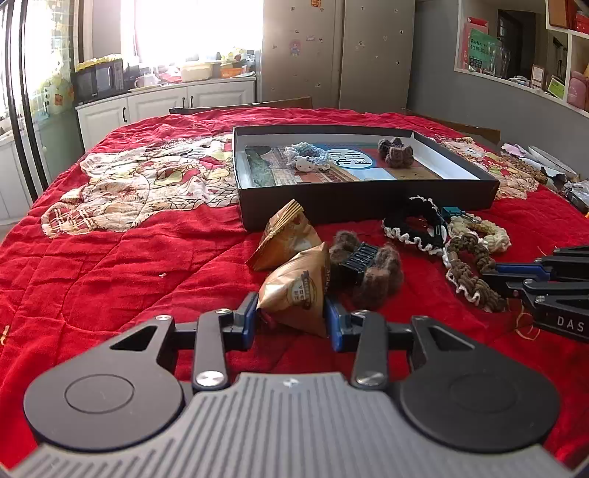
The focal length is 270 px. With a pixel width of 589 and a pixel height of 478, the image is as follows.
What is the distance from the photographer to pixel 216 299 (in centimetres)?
17.4

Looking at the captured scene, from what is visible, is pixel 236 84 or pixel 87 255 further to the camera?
pixel 236 84

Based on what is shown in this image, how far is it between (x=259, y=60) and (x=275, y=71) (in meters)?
0.115

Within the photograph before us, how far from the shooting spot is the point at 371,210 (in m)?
0.252

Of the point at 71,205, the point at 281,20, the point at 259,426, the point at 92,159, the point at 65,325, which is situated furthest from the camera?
the point at 281,20

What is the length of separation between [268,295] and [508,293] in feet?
0.577

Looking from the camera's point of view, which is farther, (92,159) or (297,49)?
(297,49)

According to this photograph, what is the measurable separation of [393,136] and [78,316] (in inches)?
19.78

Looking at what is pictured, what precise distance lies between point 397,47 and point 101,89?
1.990m

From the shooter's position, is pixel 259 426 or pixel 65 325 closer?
pixel 259 426

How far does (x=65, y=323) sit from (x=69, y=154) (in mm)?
2212

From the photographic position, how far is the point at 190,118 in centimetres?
55.6

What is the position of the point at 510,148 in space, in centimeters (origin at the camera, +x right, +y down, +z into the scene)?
(71.1, -27.8, 65.0)

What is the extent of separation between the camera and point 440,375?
0.056 meters

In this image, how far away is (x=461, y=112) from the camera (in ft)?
3.737

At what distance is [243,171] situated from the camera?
32.1 centimetres

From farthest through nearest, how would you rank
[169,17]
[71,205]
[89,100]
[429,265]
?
[169,17], [89,100], [71,205], [429,265]

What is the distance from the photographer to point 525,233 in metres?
0.251

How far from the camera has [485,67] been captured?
2.989 feet

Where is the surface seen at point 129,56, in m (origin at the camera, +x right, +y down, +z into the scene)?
(-1.297, -1.416, 1.558)

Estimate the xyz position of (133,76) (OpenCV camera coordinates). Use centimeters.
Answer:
(-116.9, -116.4, 153.2)

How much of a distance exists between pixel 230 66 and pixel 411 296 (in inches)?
79.00

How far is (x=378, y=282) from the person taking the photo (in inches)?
6.24
